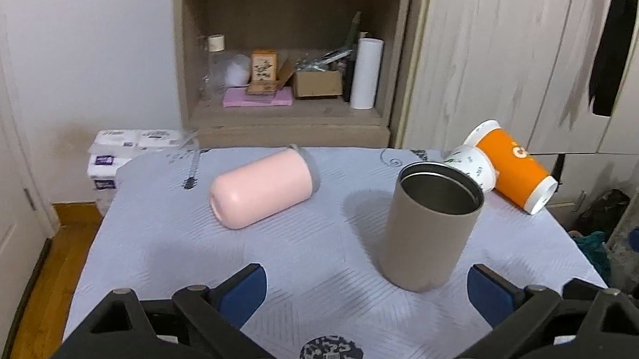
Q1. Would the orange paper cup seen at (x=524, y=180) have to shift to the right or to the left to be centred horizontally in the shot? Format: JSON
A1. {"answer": "left"}

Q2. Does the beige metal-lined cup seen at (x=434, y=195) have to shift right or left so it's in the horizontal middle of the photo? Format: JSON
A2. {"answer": "left"}

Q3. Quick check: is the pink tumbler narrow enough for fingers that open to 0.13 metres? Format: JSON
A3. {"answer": true}

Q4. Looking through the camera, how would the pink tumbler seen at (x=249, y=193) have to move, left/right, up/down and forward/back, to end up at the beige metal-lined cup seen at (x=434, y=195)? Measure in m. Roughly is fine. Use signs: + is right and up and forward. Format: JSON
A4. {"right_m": 0.18, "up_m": 0.00, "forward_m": -0.02}

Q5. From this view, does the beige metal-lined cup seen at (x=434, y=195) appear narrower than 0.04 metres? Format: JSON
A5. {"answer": false}

